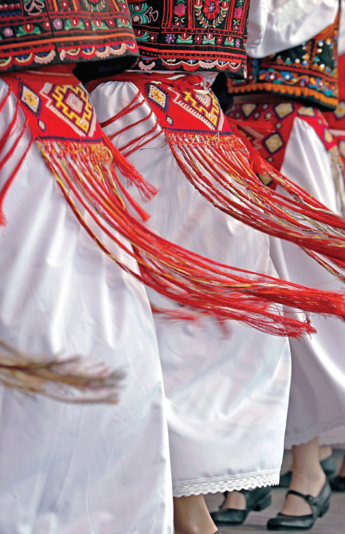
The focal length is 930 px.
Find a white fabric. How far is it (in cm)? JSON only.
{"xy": [202, 354], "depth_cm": 197.6}
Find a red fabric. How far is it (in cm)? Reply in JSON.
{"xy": [177, 100], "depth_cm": 206.0}
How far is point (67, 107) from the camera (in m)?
1.792
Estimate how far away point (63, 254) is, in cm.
171.9
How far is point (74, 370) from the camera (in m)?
1.637
